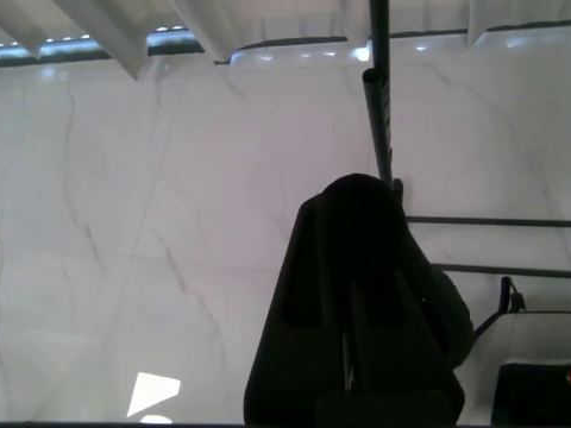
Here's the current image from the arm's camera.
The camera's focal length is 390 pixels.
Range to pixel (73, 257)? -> About 143.3 centimeters from the camera.
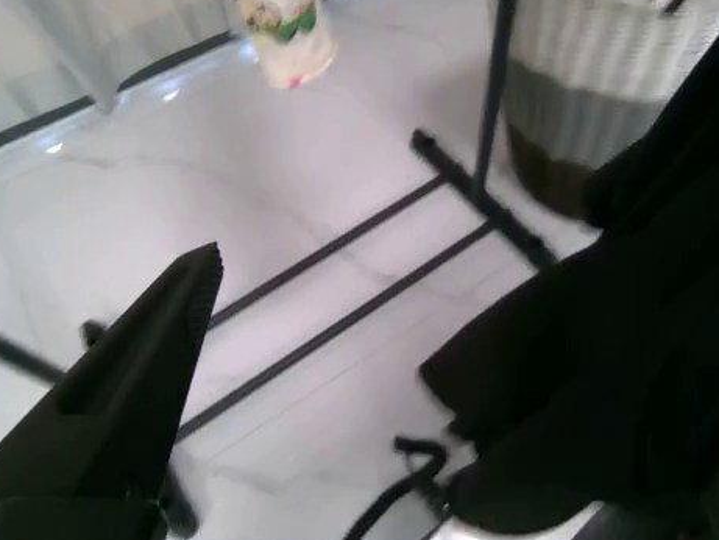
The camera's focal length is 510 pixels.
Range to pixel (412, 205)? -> About 99.2 centimeters from the camera.
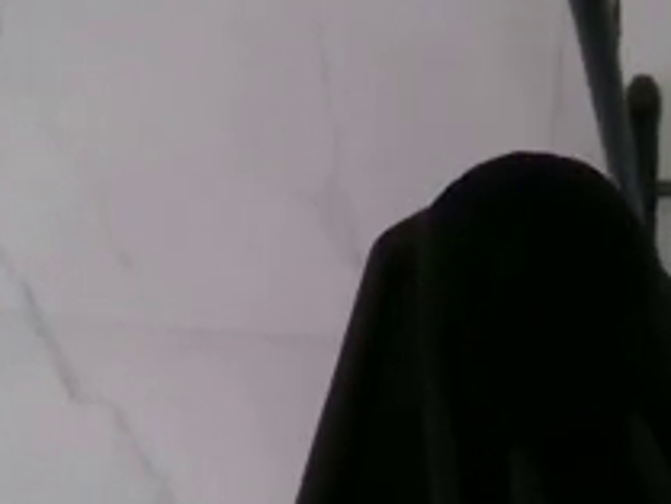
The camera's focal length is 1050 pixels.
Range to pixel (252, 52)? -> About 134.0 centimeters from the camera.
